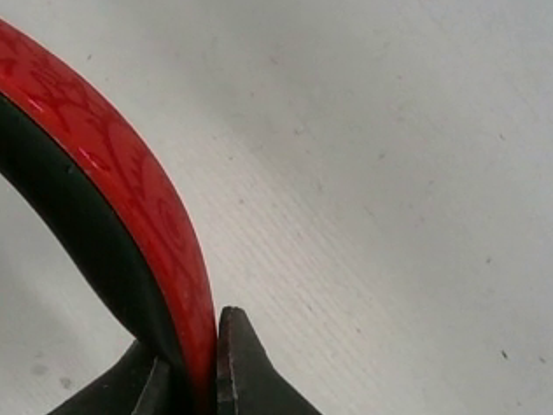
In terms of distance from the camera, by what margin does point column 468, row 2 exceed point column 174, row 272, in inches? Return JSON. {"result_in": 11.3}
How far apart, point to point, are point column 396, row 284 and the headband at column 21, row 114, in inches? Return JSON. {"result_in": 11.8}
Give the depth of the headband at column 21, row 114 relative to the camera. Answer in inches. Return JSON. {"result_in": 4.0}
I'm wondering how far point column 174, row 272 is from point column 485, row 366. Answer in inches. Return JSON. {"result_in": 12.2}
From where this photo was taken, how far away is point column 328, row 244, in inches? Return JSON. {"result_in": 14.7}
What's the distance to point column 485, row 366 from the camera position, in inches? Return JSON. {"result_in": 15.0}
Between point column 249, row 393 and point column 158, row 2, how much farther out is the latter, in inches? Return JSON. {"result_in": 10.7}
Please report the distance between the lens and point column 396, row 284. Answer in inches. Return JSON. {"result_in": 14.8}
